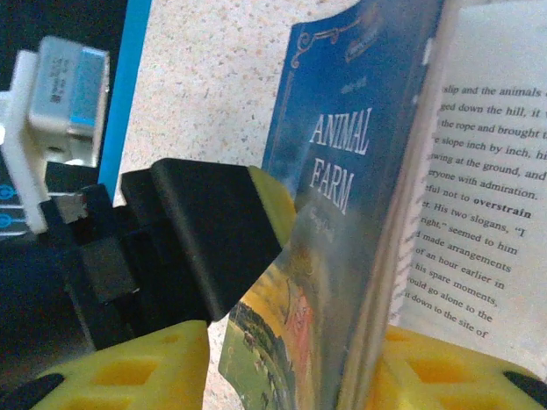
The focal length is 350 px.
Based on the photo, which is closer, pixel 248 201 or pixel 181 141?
pixel 248 201

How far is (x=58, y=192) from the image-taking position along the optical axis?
1.419ft

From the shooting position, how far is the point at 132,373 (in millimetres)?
72

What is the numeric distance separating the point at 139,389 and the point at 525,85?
14.2cm

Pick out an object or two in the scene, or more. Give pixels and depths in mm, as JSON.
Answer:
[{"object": "raised cover", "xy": [286, 374], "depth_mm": 145}]

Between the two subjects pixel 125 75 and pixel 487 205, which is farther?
pixel 125 75

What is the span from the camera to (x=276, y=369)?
162 mm

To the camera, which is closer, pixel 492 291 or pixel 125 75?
pixel 492 291

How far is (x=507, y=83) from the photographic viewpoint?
118mm

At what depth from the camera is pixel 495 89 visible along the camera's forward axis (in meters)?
0.12

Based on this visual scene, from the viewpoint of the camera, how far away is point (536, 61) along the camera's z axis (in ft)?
0.37

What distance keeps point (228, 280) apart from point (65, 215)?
0.06 metres

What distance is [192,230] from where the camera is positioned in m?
0.12

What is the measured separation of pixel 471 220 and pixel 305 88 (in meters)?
0.09

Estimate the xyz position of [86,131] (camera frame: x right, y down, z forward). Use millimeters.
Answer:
(-74, -29, 135)

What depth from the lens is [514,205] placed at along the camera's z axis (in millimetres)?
117

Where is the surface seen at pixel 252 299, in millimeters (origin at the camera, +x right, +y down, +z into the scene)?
(-12, 52, 189)

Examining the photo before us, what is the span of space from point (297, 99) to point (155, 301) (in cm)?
11.6
